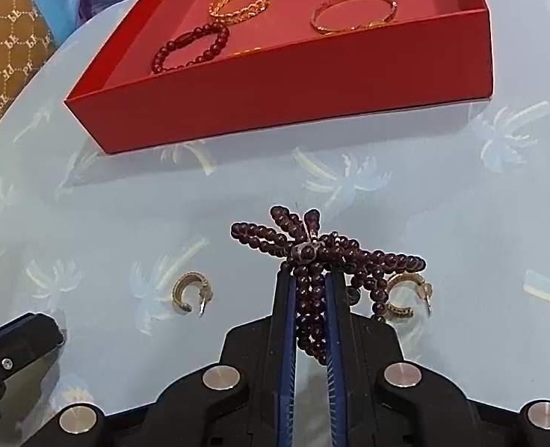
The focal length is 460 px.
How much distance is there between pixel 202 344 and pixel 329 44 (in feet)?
0.460

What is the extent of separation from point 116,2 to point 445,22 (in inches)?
20.27

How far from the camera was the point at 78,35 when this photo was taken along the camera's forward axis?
0.474m

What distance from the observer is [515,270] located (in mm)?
154

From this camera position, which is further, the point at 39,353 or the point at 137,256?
the point at 137,256

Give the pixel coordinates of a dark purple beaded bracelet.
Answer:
(323, 250)

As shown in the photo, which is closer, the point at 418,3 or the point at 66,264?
the point at 66,264

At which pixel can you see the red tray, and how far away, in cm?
(293, 100), 22.6 cm

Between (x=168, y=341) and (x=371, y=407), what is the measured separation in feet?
0.436

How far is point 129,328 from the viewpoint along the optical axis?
0.204m

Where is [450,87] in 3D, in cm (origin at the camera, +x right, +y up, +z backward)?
(8.3, 6.3, -20.1)

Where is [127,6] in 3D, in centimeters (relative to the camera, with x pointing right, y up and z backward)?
(-17.5, 24.4, -47.3)

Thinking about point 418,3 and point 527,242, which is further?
point 418,3

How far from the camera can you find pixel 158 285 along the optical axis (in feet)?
0.699

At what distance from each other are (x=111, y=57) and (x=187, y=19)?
0.365ft

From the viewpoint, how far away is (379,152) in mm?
209

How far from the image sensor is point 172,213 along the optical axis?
0.237 metres

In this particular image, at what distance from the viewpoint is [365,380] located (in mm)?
83

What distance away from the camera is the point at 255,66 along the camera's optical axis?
0.211m
